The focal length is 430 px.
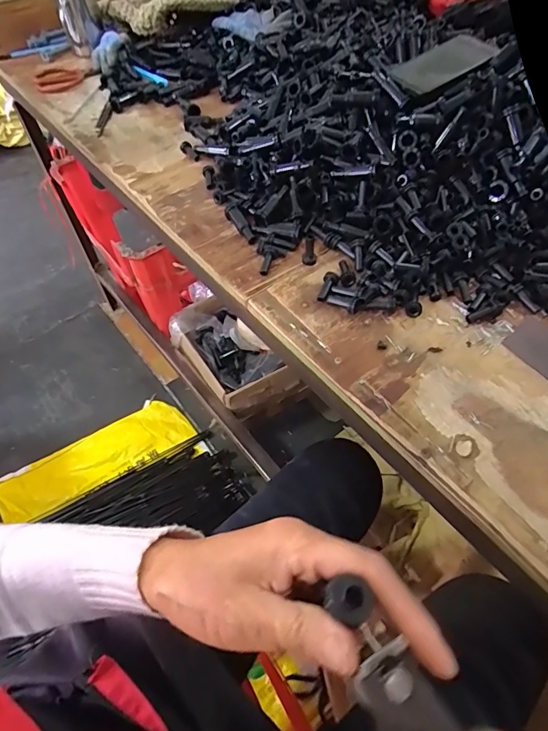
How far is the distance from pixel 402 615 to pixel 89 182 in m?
1.176

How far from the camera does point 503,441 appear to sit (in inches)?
15.80

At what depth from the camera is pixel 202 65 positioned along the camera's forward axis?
0.832 metres

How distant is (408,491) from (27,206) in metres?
1.788

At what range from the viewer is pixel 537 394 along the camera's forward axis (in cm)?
42.9

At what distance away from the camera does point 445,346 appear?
46.3 cm

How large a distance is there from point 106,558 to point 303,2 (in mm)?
1021

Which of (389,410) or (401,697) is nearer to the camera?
(401,697)

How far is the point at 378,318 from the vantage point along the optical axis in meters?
0.489

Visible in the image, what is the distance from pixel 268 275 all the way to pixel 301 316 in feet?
0.239

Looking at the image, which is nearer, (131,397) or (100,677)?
(100,677)

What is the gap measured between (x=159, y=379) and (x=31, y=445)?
1.264ft

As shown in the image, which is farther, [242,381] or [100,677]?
[242,381]

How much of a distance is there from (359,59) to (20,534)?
29.17 inches

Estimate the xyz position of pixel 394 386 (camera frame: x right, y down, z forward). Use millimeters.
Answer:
(122, 21, 438)

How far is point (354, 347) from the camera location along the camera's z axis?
46.6cm

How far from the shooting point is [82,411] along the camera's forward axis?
48.93 inches

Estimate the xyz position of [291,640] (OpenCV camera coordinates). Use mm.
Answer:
(8, 121, 190)

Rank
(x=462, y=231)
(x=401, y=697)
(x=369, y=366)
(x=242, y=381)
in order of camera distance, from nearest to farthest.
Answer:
1. (x=401, y=697)
2. (x=369, y=366)
3. (x=462, y=231)
4. (x=242, y=381)

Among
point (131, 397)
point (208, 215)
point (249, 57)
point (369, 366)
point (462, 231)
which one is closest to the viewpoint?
point (369, 366)

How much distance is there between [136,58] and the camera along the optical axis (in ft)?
2.768

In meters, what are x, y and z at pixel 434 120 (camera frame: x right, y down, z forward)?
(0.210, -0.320, 0.567)

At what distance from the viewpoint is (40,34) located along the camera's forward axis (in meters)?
0.900
